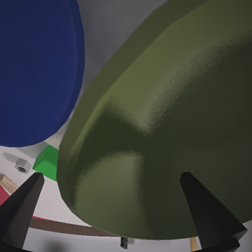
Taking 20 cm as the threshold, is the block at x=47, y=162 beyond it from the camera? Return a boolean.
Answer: false
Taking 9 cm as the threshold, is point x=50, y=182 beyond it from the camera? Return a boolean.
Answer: true
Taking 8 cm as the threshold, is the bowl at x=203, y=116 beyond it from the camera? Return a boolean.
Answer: true
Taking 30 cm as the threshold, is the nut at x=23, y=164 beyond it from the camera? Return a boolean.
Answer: false
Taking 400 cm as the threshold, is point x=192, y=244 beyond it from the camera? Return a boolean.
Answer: false
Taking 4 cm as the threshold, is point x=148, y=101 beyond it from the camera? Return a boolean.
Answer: true
